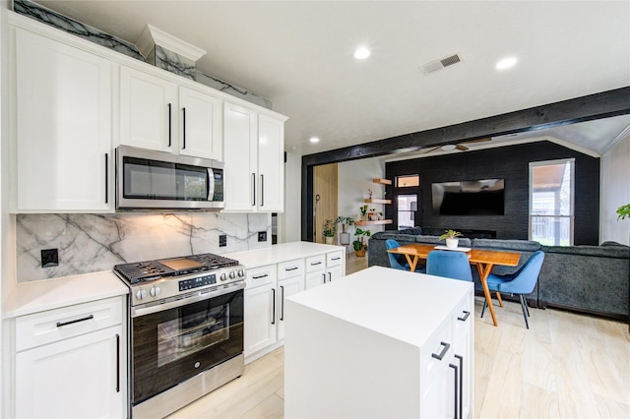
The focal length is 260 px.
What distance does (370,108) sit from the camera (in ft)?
11.1

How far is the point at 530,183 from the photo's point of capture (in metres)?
6.36

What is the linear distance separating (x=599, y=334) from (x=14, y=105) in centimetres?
533

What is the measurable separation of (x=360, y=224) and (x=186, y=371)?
21.1ft

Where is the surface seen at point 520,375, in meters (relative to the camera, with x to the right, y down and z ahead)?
(1.73, 1.39, 2.22)

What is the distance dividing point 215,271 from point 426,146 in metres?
3.86

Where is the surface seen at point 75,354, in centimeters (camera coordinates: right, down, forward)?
(-131, 79, 144)

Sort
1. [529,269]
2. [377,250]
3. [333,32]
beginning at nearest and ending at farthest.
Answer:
[333,32]
[529,269]
[377,250]

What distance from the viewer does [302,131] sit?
4332mm

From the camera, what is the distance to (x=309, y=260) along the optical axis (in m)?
2.84

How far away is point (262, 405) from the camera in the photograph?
1.88m

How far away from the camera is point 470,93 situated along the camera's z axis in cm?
295

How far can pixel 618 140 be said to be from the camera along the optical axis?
4.28 meters

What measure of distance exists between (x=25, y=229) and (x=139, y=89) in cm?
118

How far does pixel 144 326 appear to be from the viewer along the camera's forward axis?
5.32 ft

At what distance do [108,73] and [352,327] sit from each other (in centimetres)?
217

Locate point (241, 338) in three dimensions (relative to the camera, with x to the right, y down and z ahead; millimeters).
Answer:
(-599, 1056, 2154)

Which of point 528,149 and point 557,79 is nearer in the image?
point 557,79

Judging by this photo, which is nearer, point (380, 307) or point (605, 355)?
point (380, 307)

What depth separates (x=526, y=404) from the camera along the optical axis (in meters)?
1.89

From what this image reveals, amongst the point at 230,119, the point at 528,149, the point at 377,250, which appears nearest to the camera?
the point at 230,119

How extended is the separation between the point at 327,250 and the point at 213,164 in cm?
158

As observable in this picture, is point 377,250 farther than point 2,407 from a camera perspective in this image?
Yes
